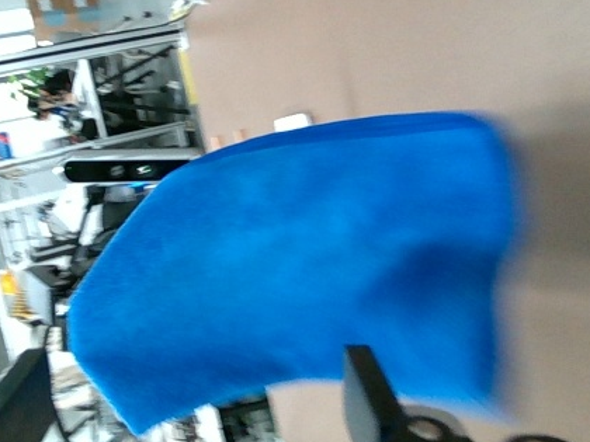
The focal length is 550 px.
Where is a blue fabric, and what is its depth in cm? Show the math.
Position in the image: (299, 244)
Edges: (80, 287), (503, 256)
Apparent size = √((503 − 80)² + (287 − 256)²) = 424 px
Real size ≈ 17.8 cm
Depth = focal length × real size ÷ apparent size = 550 × 17.8 ÷ 424 = 23.1 cm
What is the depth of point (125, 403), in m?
0.226
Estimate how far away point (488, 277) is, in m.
0.217
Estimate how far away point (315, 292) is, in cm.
22.9
